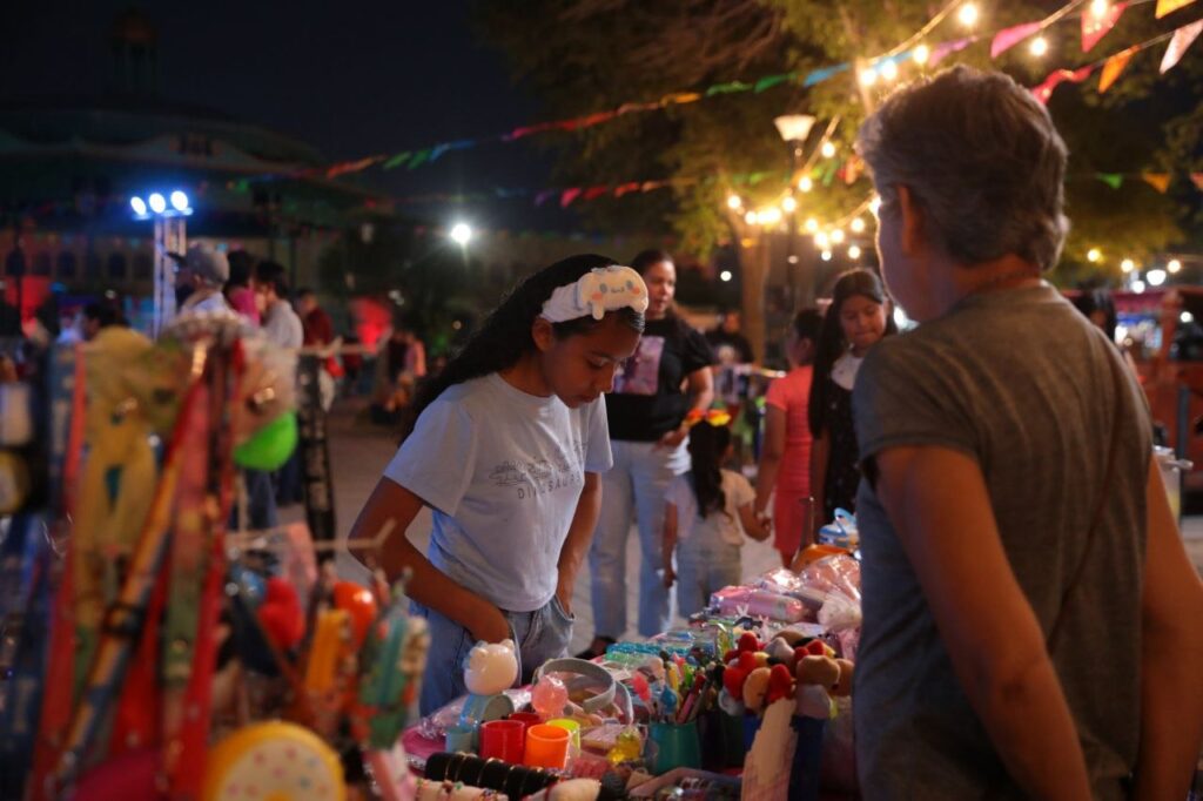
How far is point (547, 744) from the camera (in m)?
2.236
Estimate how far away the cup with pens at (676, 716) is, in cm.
232.0
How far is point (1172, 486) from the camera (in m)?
4.332
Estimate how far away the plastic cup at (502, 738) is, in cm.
226.6
